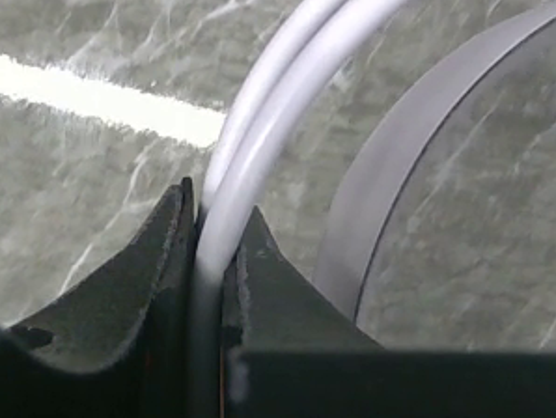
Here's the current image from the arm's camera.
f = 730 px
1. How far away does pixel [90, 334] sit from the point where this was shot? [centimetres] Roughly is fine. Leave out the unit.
8
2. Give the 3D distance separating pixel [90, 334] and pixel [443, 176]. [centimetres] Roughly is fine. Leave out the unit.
27
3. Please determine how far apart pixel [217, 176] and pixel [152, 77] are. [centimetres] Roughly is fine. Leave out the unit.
22
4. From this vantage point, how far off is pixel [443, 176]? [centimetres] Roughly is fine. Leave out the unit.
33
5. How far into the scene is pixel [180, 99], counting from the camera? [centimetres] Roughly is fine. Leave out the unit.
33
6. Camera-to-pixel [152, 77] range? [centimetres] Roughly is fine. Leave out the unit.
33
